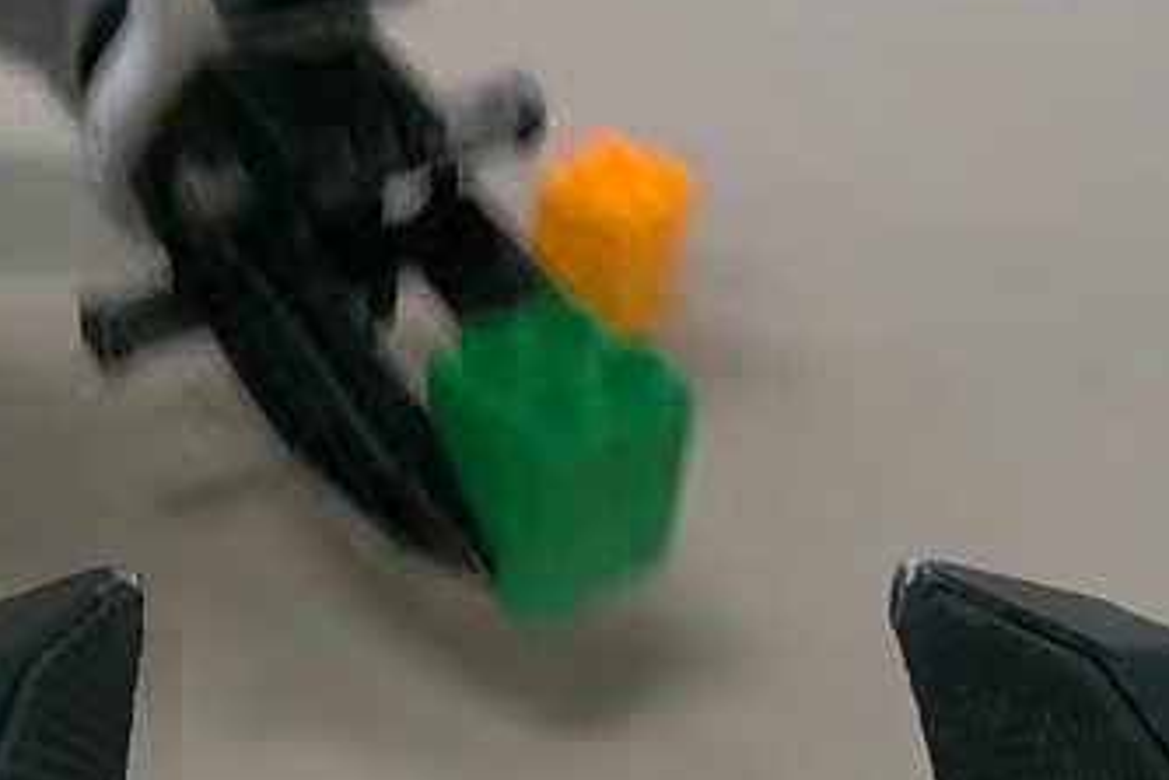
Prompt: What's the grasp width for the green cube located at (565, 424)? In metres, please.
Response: 0.042 metres

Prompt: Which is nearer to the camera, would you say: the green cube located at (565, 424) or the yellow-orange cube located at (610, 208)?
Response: the green cube

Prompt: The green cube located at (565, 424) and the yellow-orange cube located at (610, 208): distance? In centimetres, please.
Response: 11.4 centimetres

